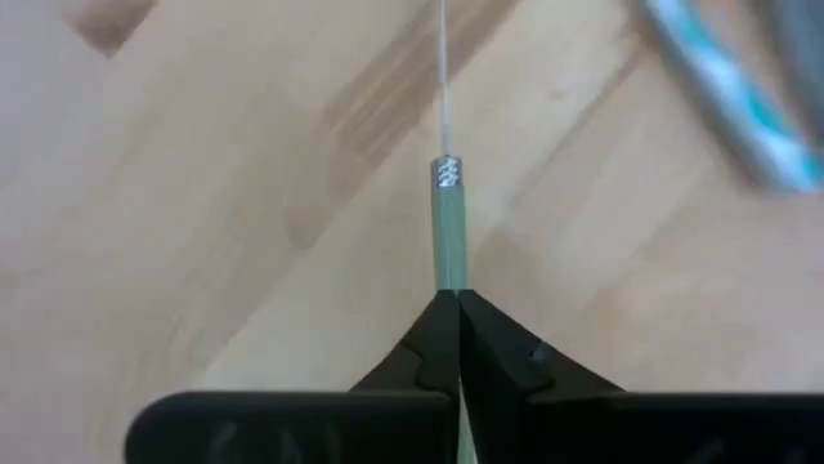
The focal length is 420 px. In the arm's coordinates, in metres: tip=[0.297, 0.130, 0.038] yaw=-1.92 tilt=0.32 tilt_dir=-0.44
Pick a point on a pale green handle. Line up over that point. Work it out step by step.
Pale green handle: pixel (447, 239)
Spot straight below the gripper: (440, 281)
Gap right in the image ≈ 0.002 m
Gap up in the image ≈ 0.015 m
Image right, in the arm's axes = (cos(yaw), sin(yaw)) = (cos(-1.92), sin(-1.92)) = (-0.342, -0.940)
Image up, in the arm's axes = (-sin(yaw), cos(yaw)) = (0.940, -0.342)
Move = gap right · image right + gap up · image up = 0.002 · (-0.342, -0.940) + 0.015 · (0.940, -0.342) = (0.013, -0.007) m
Target = tip + move = (0.297, 0.130) + (0.013, -0.007) = (0.310, 0.123) m
Distance to move = √(0.013² + (-0.007)²) = 0.015 m
Lined up before the move (within 0.02 m)? 0.015 < 0.02, so yes
